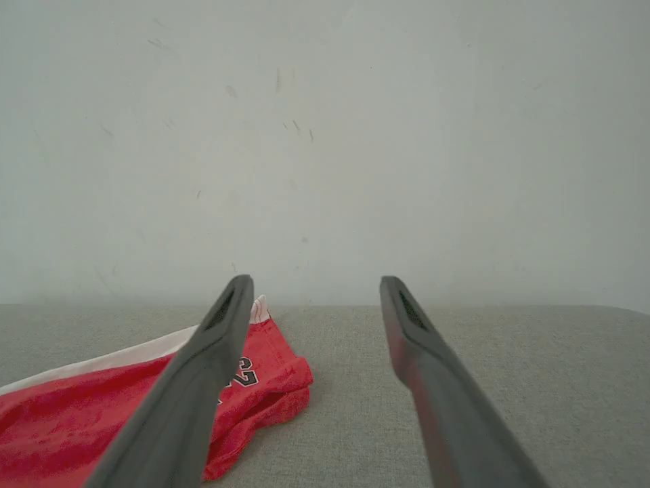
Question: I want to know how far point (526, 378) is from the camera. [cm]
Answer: 28.0 centimeters

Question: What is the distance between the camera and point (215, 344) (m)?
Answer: 0.077 meters

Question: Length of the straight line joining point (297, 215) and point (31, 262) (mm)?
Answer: 534 millimeters

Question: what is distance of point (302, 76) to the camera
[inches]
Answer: 16.1 inches

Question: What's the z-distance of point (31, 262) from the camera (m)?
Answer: 0.601 meters

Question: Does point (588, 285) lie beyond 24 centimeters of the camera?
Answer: yes

